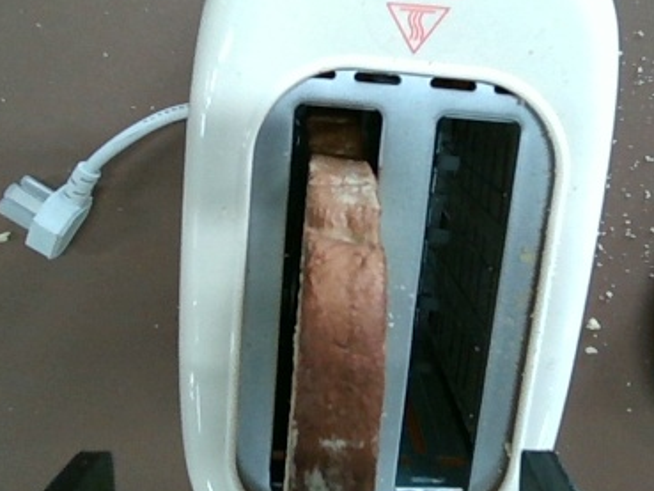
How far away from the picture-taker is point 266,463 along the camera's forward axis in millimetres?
227

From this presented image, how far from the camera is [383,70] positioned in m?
0.189

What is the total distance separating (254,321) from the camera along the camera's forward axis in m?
0.211

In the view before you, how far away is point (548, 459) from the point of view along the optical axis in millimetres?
142

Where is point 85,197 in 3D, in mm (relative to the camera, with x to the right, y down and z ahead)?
(-117, -24, 340)

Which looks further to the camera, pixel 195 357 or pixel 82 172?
pixel 82 172

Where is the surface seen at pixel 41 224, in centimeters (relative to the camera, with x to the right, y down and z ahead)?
(-13.5, -1.1, 33.3)

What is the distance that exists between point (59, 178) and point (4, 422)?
0.147 metres

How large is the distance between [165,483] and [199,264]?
252 millimetres

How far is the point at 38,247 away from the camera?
0.346 m

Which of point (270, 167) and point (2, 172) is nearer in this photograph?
point (270, 167)

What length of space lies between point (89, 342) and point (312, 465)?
0.273 m

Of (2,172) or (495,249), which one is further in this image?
(2,172)

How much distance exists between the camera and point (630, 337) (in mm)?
393

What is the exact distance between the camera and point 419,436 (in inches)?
9.86

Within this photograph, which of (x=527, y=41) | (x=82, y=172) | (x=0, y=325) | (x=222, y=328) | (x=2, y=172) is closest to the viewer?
(x=527, y=41)

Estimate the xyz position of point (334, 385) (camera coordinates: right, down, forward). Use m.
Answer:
(0.002, 0.028, 0.141)

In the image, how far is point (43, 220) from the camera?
13.10 inches

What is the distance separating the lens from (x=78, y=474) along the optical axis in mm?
142

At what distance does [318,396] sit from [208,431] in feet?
0.298

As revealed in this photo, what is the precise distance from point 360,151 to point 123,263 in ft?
0.682

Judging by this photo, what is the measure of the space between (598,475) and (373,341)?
342 mm

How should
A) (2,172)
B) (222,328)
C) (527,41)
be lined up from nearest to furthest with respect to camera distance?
(527,41) < (222,328) < (2,172)
